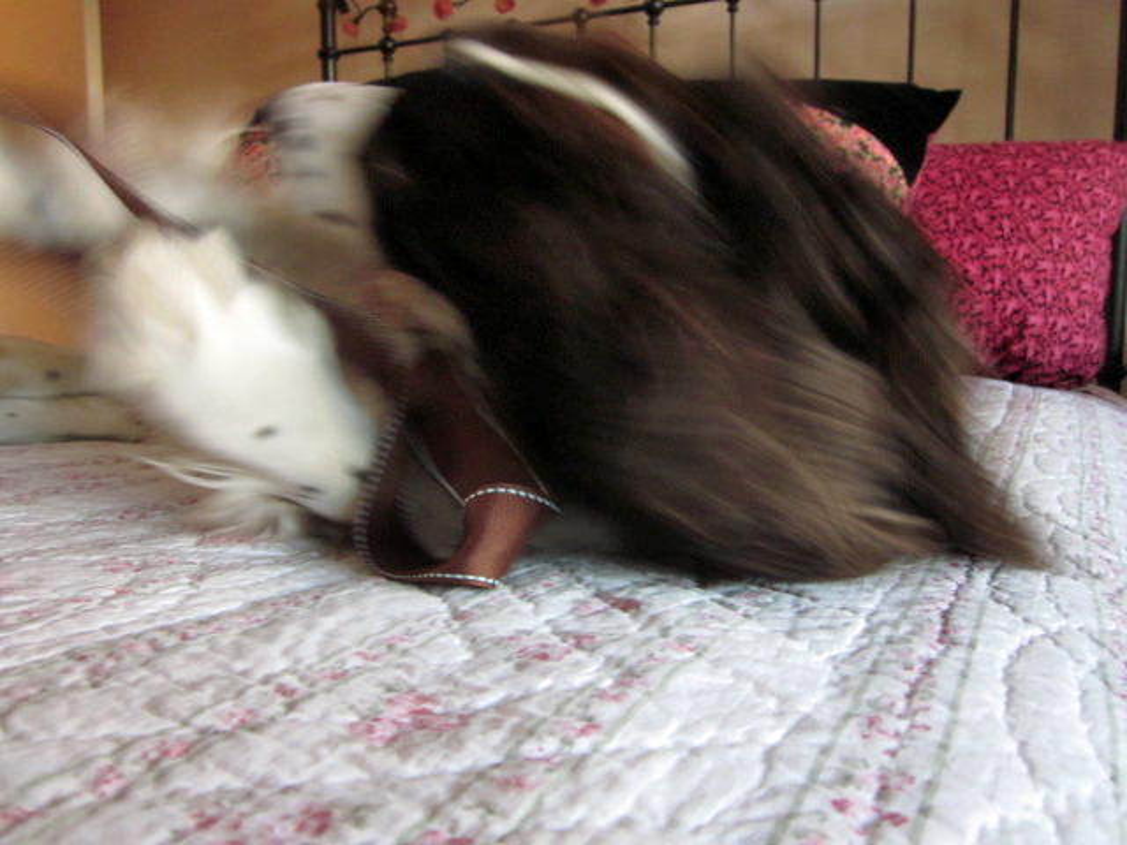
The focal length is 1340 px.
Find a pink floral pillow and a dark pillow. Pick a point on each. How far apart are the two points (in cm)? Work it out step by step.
Pink floral pillow: pixel (858, 150), depth ~ 194.6 cm
Dark pillow: pixel (886, 113), depth ~ 241.0 cm
Gap in the image plane ~ 22.2 cm
Depth gap = 241.0 - 194.6 = 46.4 cm
Distance = sqrt(gap in the image plane**2 + depth gap**2) = sqrt(22.2**2 + 46.4**2) = 51.4 cm
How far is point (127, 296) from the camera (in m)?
1.299
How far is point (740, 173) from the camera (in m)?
1.339
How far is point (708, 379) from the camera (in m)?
1.251
